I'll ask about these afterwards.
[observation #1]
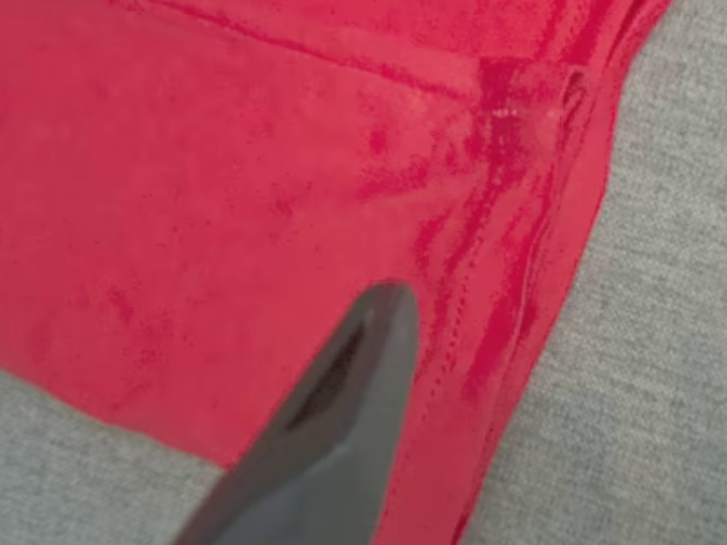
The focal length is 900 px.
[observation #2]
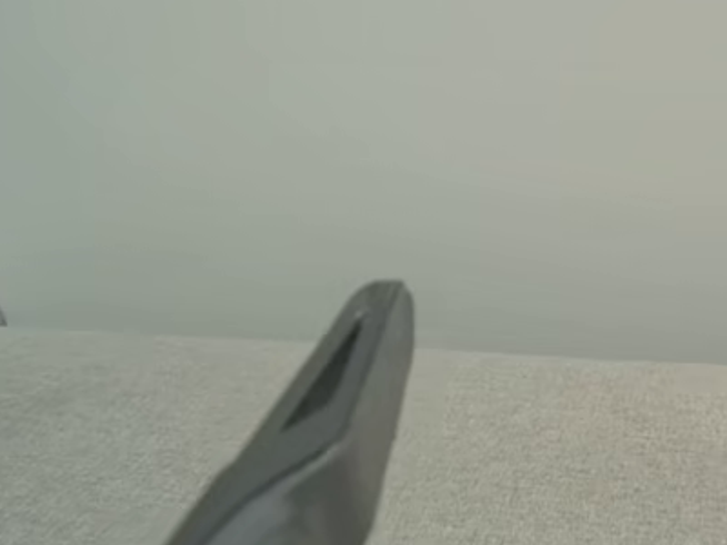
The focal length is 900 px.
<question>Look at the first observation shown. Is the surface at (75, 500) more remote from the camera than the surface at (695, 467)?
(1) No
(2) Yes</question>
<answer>(2)</answer>
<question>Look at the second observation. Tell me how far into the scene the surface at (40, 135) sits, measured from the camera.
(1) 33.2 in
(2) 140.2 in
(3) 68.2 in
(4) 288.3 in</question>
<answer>(1)</answer>
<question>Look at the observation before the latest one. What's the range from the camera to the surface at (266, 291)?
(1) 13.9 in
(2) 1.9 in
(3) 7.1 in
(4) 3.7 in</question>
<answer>(3)</answer>
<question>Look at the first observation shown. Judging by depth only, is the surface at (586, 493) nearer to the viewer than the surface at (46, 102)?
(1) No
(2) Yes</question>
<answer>(2)</answer>
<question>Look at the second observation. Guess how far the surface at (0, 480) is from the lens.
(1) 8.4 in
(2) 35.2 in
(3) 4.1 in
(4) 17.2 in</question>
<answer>(4)</answer>
